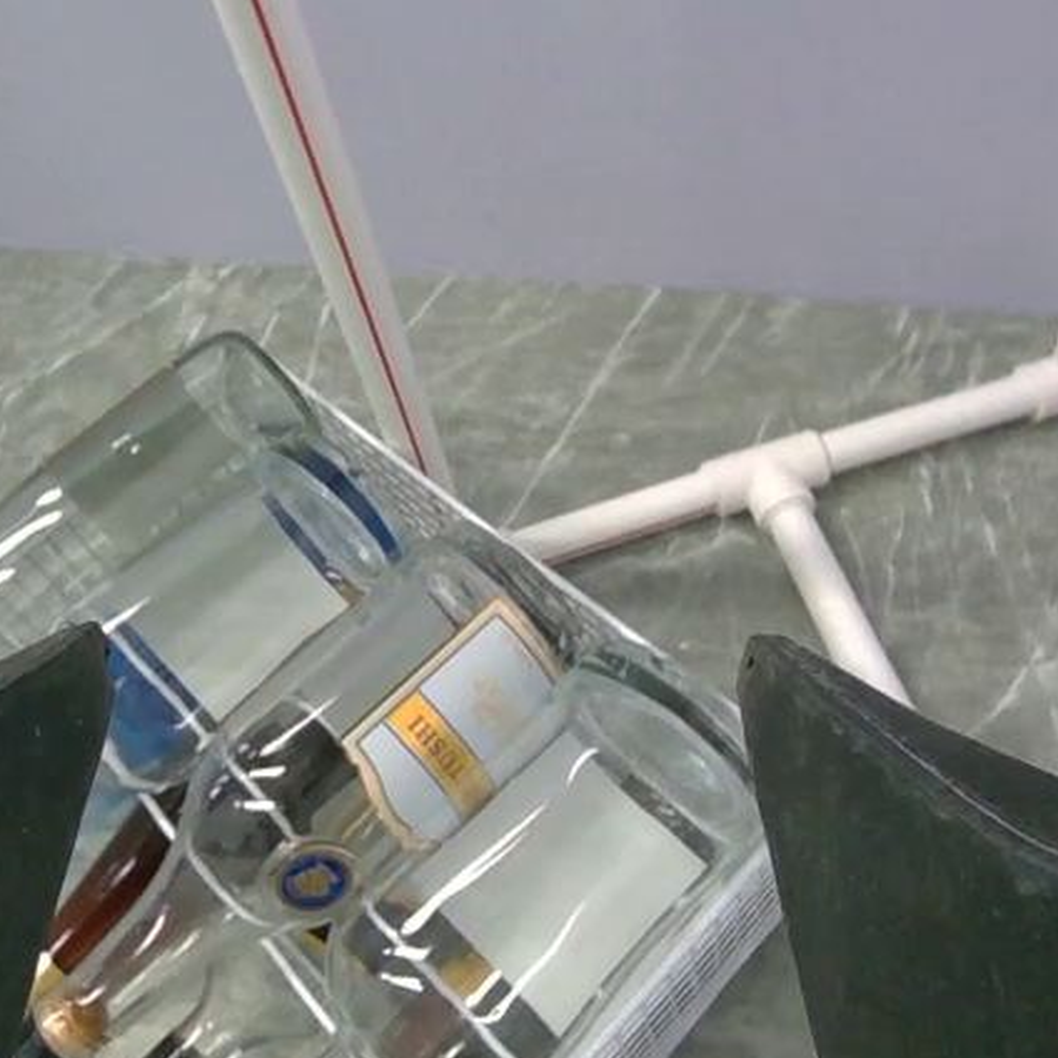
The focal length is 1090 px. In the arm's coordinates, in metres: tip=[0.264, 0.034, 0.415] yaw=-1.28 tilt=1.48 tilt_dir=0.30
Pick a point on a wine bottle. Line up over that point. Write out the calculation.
Wine bottle: pixel (490, 951)
Going straight down, the gripper lands at: (602, 1020)
Error right in the picture ≈ -0.035 m
Error up in the picture ≈ 0.019 m
Picture right, in the arm's axes = (cos(yaw), sin(yaw)) = (cos(-1.28), sin(-1.28)) = (0.287, -0.958)
Picture up, in the arm's axes = (-sin(yaw), cos(yaw)) = (0.958, 0.287)
Move = error right × picture right + error up × picture up = -0.035 × (0.287, -0.958) + 0.019 × (0.958, 0.287) = (0.008, 0.039) m
New position = tip + move = (0.264, 0.034) + (0.008, 0.039) = (0.272, 0.073) m
Length of the move = √(0.008² + 0.039²) = 0.040 m
Lined up before the move (within 0.02 m)? 0.040 ≥ 0.02, so no
